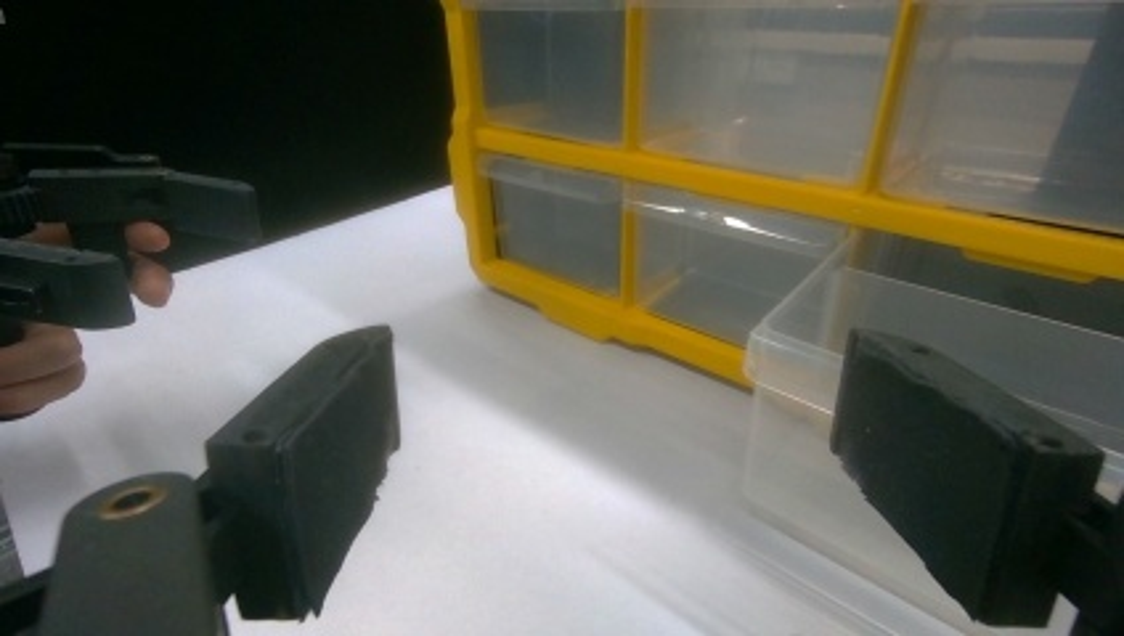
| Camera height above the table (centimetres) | 20.2 |
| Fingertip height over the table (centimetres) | 13.9 |
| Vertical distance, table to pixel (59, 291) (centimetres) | 12.6 |
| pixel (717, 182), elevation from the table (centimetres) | 11.4 |
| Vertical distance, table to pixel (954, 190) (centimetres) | 12.7 |
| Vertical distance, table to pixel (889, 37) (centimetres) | 17.9 |
